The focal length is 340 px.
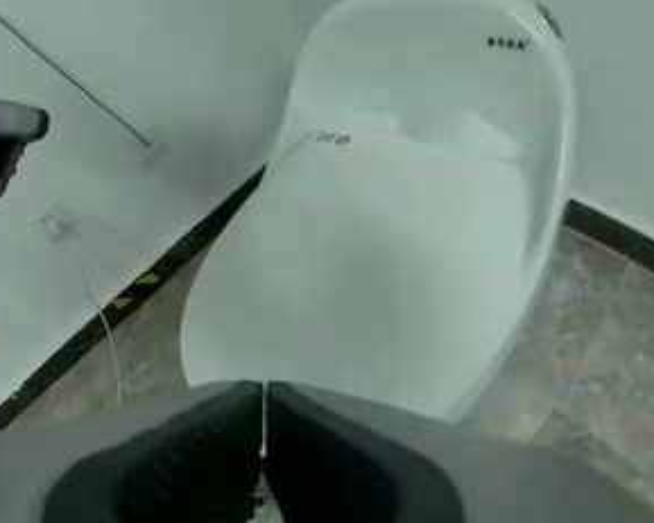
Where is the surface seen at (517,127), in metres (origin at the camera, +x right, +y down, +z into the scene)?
(0.240, -0.156, 0.386)

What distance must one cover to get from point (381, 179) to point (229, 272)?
0.24 m

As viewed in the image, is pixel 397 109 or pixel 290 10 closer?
pixel 397 109

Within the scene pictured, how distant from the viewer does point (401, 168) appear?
0.44m

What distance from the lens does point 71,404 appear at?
880 millimetres

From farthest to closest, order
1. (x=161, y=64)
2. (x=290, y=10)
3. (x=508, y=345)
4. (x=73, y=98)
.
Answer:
(x=290, y=10) → (x=161, y=64) → (x=73, y=98) → (x=508, y=345)

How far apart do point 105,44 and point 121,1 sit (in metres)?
0.12

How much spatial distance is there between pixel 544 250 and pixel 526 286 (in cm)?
4.5

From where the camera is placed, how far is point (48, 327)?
0.86m

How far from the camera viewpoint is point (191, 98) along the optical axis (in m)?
0.84

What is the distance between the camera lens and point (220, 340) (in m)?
0.40

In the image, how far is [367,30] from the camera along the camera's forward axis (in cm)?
41.9

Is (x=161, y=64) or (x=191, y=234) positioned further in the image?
(x=191, y=234)

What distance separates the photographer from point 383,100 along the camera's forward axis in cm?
48.9

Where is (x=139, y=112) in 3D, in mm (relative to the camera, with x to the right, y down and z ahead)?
(-493, -394, 761)

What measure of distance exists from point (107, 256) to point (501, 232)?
1001mm

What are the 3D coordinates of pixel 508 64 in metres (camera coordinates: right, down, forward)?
(0.220, -0.220, 0.347)

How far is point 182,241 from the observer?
1043 millimetres

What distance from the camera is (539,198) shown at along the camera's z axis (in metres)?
0.36

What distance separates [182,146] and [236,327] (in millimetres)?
716

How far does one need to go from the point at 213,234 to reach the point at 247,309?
0.77 meters

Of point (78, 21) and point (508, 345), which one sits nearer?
point (508, 345)

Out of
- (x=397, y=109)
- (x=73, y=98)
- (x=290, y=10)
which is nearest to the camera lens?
(x=397, y=109)
